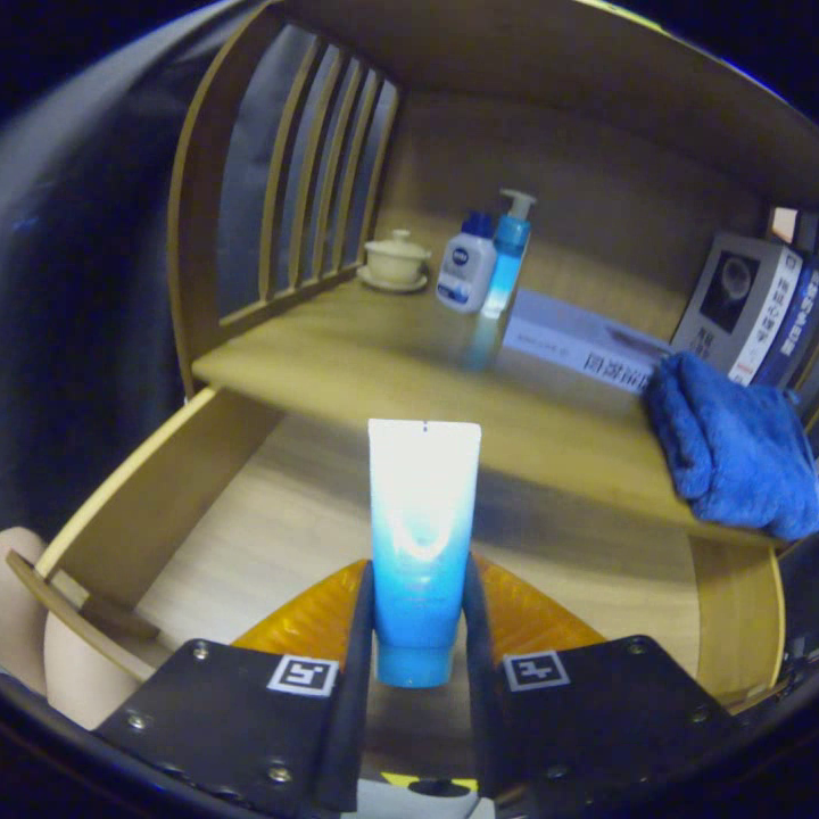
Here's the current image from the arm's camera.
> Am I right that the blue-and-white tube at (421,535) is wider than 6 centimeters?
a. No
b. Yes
a. No
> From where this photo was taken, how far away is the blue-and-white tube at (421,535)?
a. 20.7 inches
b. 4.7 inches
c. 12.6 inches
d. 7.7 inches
b. 4.7 inches
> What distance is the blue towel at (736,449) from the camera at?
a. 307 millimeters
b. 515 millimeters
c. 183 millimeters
c. 183 millimeters
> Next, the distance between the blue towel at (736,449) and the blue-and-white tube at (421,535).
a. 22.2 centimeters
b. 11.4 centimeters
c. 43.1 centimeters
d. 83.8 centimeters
a. 22.2 centimeters
